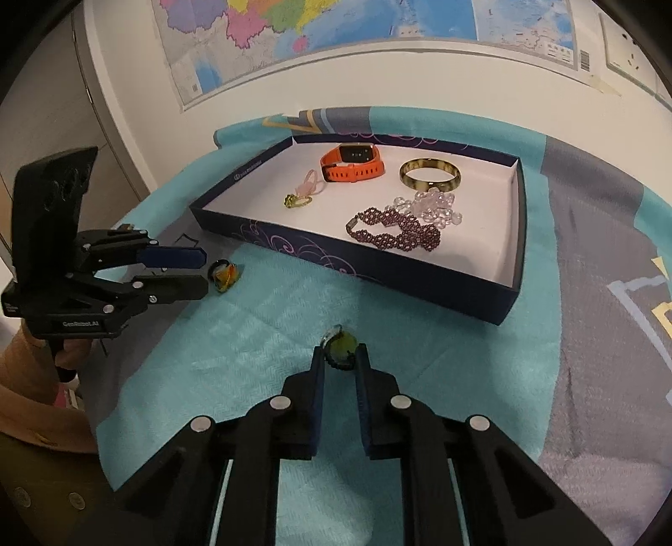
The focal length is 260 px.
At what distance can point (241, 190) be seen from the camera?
27.1 cm

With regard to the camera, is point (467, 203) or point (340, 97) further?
point (340, 97)

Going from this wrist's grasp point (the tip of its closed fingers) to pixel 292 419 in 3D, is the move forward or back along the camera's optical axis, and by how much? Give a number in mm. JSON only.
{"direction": "back", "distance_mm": 56}

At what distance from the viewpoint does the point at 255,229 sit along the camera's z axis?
7.46 inches

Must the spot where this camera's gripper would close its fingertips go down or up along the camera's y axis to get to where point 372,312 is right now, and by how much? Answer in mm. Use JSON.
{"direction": "up", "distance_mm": 24}

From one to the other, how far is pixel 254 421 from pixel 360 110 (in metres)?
0.409

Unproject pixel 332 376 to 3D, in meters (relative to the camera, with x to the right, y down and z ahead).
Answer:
(-0.003, 0.044, 0.128)

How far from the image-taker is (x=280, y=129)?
16.55 inches

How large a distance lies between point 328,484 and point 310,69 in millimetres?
510

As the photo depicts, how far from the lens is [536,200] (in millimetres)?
182

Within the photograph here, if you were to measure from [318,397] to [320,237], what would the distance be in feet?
0.317

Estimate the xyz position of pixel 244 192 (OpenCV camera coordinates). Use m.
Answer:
(-0.109, -0.114, 0.269)

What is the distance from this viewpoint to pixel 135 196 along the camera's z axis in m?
1.021

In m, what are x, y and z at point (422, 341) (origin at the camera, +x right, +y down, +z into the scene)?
(0.045, 0.027, 0.129)

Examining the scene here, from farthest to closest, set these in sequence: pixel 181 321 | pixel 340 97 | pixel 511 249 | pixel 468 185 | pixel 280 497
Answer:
pixel 340 97
pixel 468 185
pixel 181 321
pixel 511 249
pixel 280 497

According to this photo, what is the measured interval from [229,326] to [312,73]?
42.0cm

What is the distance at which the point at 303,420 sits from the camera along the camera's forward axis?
73 mm

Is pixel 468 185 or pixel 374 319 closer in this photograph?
pixel 374 319

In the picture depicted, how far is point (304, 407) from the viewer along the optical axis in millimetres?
78

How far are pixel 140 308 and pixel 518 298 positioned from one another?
23.3cm

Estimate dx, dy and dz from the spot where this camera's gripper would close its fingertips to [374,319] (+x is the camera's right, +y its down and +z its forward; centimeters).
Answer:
(1.9, -2.0, 1.5)

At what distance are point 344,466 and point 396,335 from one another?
2.88 inches

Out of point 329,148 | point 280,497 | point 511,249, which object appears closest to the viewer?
point 280,497

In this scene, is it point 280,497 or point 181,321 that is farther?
point 181,321

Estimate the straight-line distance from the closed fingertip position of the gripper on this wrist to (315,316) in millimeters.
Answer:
36

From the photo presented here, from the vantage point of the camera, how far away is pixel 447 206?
18.0 centimetres

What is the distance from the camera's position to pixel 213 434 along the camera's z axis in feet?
0.201
